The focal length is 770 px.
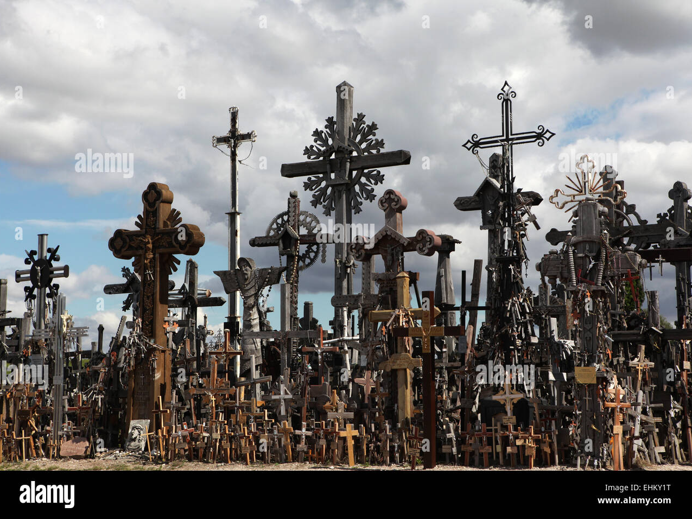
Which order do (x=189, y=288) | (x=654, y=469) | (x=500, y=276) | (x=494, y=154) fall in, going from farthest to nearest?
(x=189, y=288) > (x=494, y=154) > (x=500, y=276) > (x=654, y=469)

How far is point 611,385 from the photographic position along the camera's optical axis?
42.4ft

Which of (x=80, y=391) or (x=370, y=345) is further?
(x=80, y=391)

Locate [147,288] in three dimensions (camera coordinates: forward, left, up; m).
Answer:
(15.94, 4.09, -0.59)

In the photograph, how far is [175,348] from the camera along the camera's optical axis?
19.1 meters

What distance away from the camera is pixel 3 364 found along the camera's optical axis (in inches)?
699

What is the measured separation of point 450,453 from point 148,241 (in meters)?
7.43

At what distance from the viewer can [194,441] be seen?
46.7ft

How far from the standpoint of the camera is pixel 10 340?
21.9 metres

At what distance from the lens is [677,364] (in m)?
15.4

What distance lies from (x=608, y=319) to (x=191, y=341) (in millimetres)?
10574

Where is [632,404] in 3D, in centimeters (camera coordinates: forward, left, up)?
(1375, -510, -258)

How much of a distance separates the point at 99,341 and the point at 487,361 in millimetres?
14461

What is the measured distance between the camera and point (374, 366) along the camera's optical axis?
48.2ft

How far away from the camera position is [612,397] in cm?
1277

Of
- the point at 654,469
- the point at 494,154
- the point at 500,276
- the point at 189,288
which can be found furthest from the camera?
the point at 189,288

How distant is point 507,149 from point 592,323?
484cm

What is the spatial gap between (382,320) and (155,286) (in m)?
5.00

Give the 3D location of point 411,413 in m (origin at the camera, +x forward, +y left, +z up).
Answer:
(13.89, -1.17, -2.78)

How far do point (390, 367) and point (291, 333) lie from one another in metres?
2.75

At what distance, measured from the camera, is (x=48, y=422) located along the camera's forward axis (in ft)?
53.9

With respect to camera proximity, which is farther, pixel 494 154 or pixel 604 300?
pixel 494 154
